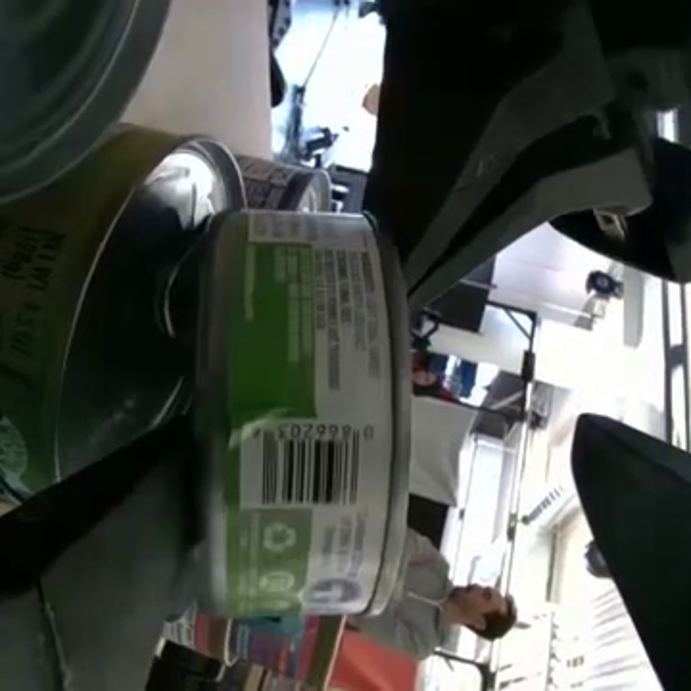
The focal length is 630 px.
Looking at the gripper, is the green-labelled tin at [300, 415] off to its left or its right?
left
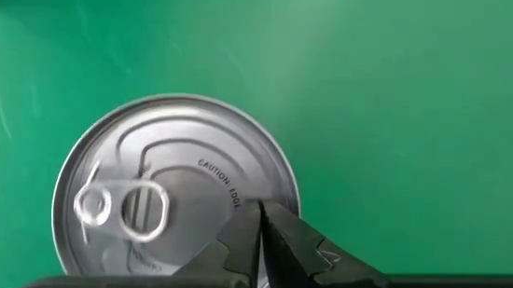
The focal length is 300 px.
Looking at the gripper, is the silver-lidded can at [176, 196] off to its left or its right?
left
